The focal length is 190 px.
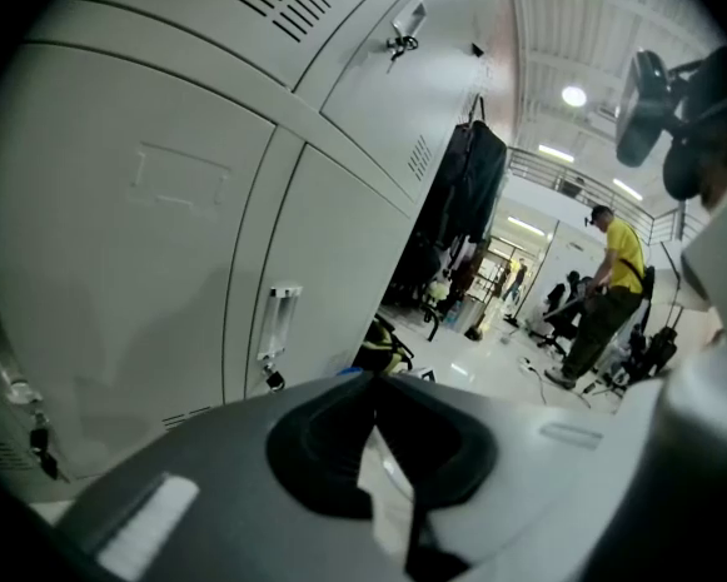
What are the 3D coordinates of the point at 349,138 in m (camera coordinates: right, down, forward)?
(-0.016, -0.164, 0.168)

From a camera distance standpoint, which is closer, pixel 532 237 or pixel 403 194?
pixel 403 194

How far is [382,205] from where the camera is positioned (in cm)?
27.0

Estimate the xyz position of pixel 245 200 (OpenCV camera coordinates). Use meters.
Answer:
(-0.096, -0.072, 0.130)

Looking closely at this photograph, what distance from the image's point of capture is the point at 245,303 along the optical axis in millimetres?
175

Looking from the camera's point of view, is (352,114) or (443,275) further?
(443,275)

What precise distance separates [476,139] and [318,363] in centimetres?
130.4

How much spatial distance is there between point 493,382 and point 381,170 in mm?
1142

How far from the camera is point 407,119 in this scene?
8.22 inches

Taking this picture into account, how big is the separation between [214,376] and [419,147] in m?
0.442

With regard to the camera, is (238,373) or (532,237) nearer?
(238,373)

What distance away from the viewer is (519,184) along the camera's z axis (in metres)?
2.596

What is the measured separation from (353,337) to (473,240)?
39.85 inches

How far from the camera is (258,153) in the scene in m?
0.117

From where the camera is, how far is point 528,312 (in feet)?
8.351

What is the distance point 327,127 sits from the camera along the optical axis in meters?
0.144

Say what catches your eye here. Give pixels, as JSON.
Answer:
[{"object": "grey locker doors", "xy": [157, 217]}]

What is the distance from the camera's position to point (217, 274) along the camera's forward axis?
139 millimetres
